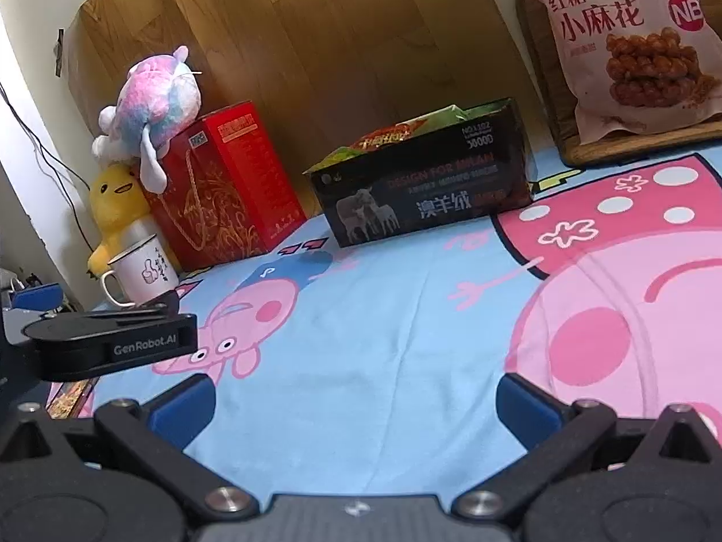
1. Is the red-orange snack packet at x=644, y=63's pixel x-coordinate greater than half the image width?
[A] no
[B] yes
B
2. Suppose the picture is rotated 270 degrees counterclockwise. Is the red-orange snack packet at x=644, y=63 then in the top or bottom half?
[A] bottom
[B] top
A
